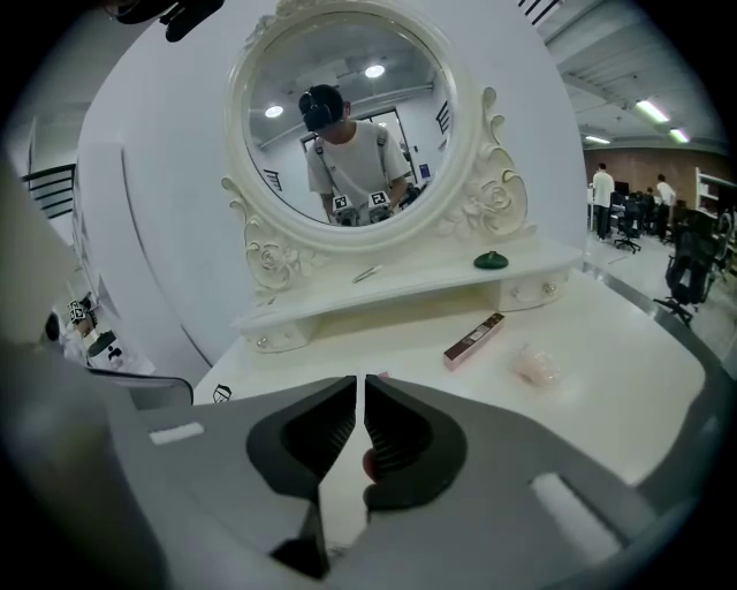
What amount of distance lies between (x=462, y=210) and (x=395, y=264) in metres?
0.175

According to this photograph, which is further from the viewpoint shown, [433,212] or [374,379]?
[433,212]

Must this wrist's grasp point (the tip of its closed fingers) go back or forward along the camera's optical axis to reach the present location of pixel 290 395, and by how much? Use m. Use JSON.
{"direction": "back", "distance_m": 0.032}

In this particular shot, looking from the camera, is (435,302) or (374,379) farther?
(435,302)

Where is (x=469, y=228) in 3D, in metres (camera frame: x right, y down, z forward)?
(0.213, -0.126, 0.311)

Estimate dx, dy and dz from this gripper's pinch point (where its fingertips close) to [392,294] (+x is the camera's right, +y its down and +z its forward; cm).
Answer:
(5.1, -4.7, 16.5)

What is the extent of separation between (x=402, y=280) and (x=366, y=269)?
0.103m

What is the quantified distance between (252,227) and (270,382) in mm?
338

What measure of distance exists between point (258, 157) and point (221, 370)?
53.1 cm

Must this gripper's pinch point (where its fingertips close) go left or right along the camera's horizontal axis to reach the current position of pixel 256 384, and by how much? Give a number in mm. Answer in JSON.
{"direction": "left", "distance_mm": 202}

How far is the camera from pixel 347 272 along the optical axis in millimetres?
380

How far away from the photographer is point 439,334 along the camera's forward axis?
277mm

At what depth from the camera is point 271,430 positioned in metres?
0.045

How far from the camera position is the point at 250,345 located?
14.59 inches

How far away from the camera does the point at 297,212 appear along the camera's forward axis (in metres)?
0.349

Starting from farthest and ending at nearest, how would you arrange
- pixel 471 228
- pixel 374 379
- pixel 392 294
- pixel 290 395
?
pixel 471 228
pixel 392 294
pixel 374 379
pixel 290 395

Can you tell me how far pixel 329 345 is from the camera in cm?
33.8

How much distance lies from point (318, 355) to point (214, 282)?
19.37 inches

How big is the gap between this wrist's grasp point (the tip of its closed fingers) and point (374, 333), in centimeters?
23.1

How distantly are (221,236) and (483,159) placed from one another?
0.679 m

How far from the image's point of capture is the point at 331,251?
0.358 m

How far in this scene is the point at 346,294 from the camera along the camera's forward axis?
312 mm

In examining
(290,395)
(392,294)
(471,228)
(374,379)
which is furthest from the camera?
(471,228)

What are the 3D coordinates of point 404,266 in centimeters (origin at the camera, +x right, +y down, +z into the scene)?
(8.3, -5.0, 35.2)

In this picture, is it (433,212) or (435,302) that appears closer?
(433,212)

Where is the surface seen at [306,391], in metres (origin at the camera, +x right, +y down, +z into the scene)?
(-0.031, 0.054, 0.084)

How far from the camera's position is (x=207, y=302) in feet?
1.776
